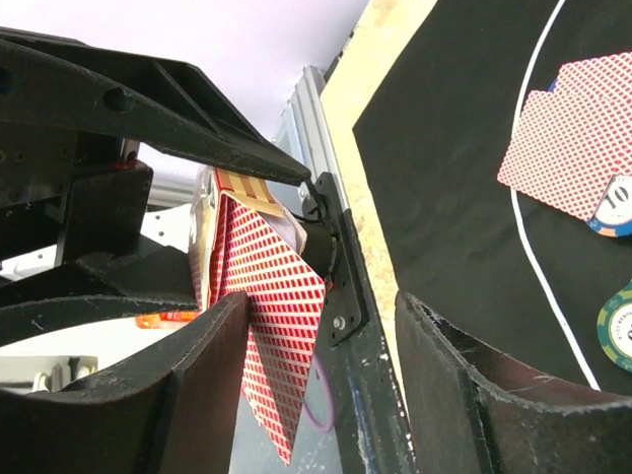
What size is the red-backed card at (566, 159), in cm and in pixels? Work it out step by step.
True size ≈ 6.3 cm
Endpoints: (549, 204), (591, 97)
Size in pixels = √((591 − 549)² + (204 − 97)²) = 115 px
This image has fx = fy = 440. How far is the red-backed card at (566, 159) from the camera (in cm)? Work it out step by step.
Distance = focal length × true size ÷ size in pixels = 440 × 6.3 ÷ 115 = 24.1 cm
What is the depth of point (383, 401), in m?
0.395
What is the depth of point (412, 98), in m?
0.410
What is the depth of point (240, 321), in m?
0.124
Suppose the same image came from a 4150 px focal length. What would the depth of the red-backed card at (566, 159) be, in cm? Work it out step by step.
Distance = focal length × true size ÷ size in pixels = 4150 × 6.3 ÷ 115 = 227.3 cm
